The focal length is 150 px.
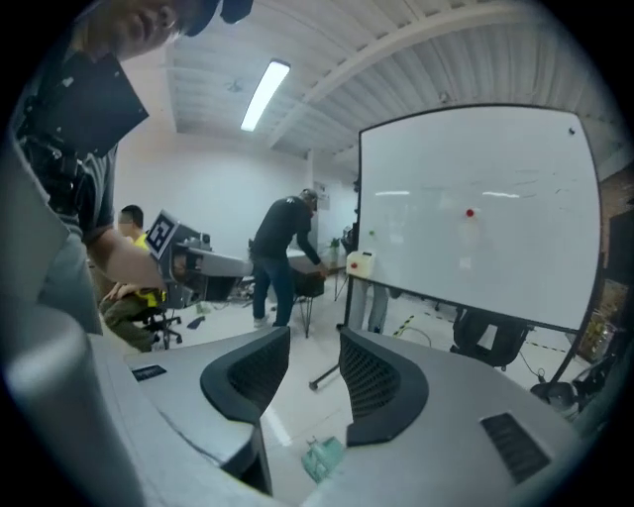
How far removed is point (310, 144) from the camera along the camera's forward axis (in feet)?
9.454

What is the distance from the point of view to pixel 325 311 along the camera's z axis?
2.111m

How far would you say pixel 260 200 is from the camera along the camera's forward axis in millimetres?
2800

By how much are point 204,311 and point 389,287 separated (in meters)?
2.365

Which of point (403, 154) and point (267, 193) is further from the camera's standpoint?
point (267, 193)

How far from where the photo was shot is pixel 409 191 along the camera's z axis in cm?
62.5

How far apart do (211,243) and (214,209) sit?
60.6 cm

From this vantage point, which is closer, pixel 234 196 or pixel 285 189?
pixel 234 196

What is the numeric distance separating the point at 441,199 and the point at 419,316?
197.8 cm

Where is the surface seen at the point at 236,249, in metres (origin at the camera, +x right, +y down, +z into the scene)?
(-1.515, -0.074, 2.677)

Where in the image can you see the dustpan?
(323, 456)

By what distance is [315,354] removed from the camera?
4.246ft

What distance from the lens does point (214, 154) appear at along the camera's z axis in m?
2.121

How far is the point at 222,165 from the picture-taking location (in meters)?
2.255

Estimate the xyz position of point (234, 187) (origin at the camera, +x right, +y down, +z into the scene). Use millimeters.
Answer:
(-1508, -1218, 2464)

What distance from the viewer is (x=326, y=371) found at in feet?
3.609

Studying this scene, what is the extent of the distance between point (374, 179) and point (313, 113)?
7.330 feet
